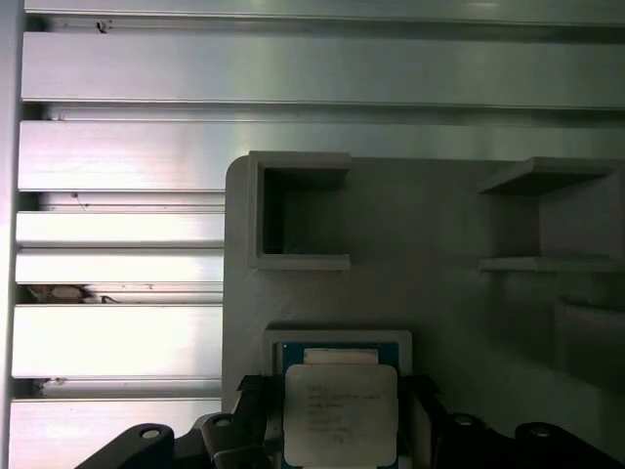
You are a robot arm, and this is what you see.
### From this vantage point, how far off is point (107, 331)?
approximately 16.5 cm

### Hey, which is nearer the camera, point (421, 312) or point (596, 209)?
point (596, 209)

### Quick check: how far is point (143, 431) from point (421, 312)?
approximately 11.1 cm

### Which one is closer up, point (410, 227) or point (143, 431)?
point (143, 431)

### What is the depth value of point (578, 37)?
approximately 17.9 cm

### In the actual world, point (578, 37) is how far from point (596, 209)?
approximately 9.9 cm

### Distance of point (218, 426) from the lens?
approximately 10.5 cm

